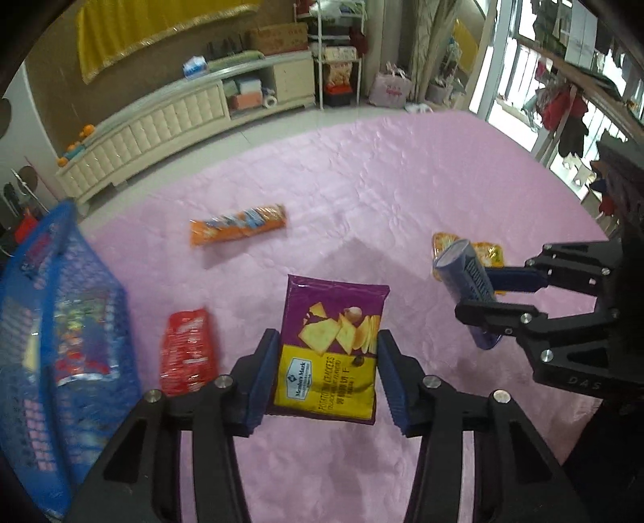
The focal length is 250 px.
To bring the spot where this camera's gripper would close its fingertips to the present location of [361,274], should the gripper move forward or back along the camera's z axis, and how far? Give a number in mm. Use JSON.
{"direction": "forward", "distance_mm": 99}

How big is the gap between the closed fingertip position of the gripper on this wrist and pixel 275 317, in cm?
8.9

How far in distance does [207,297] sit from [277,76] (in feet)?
4.78

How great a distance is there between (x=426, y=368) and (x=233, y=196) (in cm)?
28.9

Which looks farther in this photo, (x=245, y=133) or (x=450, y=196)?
(x=245, y=133)

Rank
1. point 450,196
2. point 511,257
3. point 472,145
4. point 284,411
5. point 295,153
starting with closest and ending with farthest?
point 284,411 → point 511,257 → point 450,196 → point 295,153 → point 472,145

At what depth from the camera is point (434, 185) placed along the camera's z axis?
0.30 m

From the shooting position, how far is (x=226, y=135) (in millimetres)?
1197

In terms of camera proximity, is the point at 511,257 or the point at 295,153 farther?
the point at 295,153

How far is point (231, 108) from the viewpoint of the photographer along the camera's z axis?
1.14 meters

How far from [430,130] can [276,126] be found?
1113 mm

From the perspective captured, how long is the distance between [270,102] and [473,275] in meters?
1.54

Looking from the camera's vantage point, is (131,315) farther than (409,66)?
No

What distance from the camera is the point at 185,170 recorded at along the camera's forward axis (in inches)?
40.84

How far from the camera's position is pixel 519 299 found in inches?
8.34

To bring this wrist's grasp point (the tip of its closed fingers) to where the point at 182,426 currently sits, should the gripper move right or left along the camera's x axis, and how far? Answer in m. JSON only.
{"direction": "left", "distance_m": 0.048}

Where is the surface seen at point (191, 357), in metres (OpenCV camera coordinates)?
(-0.110, 0.070, 0.171)

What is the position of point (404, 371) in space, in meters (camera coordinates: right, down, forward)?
(0.030, 0.038, 0.085)

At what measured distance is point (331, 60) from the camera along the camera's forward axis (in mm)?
1076

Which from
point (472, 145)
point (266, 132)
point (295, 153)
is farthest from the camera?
point (266, 132)

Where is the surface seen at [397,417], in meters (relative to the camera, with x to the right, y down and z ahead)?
(0.025, 0.052, 0.074)

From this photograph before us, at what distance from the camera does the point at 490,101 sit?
1134 millimetres

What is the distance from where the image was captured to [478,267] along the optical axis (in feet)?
0.45

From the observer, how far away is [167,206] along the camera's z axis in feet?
0.94

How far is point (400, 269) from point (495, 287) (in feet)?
0.32

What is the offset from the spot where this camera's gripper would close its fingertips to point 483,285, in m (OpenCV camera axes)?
(0.104, -0.026, 0.009)

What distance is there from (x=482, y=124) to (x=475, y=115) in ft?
4.41
